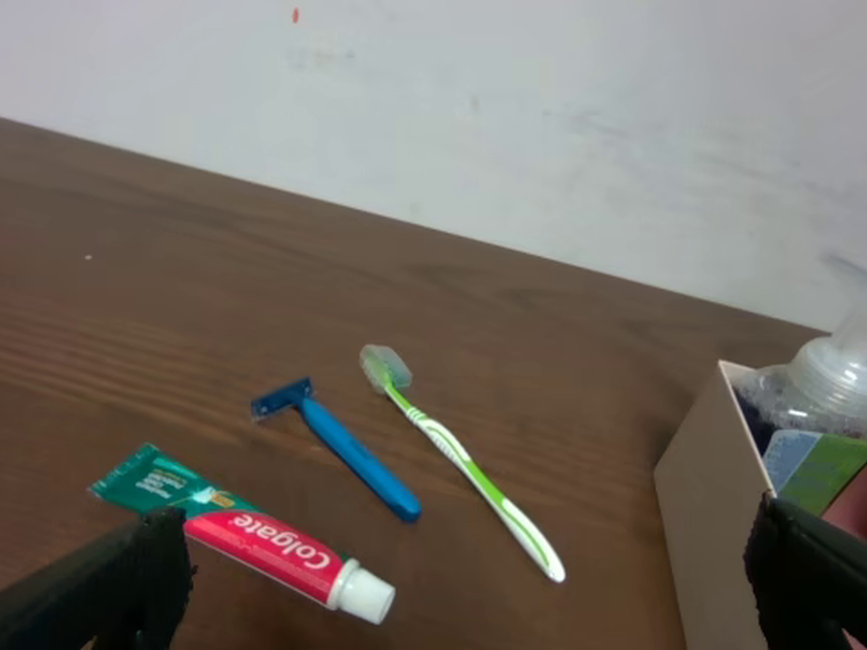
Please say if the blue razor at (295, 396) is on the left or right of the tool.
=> left
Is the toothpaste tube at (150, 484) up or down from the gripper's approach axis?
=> down
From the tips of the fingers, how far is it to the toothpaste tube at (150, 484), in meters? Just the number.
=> 0.232
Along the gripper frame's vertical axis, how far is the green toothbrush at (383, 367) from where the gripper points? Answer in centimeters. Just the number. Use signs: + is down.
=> 12.1
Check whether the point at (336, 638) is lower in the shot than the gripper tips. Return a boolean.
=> True
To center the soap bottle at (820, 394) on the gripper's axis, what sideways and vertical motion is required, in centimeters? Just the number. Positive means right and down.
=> 17.8, 8.3
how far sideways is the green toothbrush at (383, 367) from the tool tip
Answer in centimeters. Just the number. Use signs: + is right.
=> -4.9
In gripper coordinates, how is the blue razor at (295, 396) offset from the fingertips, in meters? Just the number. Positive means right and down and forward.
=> -0.096, 0.117, 0.222
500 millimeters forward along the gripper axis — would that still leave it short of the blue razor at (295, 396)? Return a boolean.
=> False
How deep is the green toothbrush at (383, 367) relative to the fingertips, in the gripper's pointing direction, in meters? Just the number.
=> 0.262
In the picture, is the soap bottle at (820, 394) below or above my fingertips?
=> Above
